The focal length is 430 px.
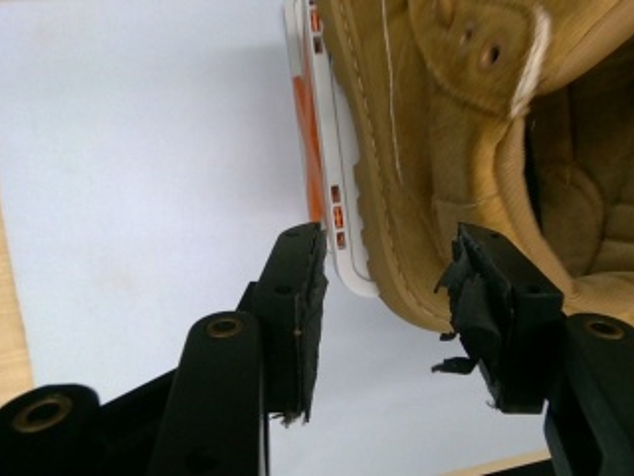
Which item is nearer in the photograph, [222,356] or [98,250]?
[222,356]

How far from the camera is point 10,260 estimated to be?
412mm

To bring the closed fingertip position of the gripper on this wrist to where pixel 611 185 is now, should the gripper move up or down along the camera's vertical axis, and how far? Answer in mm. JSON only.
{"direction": "up", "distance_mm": 29}

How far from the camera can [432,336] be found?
0.43 meters

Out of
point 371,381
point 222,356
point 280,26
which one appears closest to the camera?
point 222,356

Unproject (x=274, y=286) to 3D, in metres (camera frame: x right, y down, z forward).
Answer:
(-0.008, 0.009, 0.081)

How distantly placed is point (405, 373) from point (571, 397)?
384 millimetres

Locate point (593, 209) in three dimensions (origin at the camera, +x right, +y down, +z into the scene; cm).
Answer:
(11.8, -1.2, 17.4)

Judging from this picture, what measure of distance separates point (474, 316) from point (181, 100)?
1.240 feet

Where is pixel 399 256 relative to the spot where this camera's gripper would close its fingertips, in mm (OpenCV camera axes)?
(21, 2, 94)

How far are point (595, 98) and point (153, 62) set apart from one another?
1.175ft

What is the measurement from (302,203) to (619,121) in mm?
285

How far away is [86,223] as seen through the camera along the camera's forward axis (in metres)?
0.40

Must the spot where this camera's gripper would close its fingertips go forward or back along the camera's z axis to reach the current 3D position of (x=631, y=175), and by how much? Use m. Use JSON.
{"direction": "forward", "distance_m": 0.044}

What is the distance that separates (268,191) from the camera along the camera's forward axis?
1.343 feet

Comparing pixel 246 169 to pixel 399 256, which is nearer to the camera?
pixel 399 256

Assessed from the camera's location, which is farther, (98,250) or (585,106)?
(98,250)

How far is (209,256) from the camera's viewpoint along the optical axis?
40.9 cm

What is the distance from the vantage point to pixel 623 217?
0.16 meters

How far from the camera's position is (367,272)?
9.55 inches

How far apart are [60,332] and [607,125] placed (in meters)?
0.44

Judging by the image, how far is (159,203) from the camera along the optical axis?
0.40m

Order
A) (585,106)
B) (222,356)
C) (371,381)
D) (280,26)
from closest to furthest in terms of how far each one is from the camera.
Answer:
(222,356) < (585,106) < (280,26) < (371,381)

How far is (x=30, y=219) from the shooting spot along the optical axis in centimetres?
39.8

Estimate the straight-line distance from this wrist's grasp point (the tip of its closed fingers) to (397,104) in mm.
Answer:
101

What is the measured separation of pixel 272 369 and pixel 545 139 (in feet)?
0.60

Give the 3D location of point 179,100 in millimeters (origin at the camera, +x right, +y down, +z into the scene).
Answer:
(-123, -124, 399)
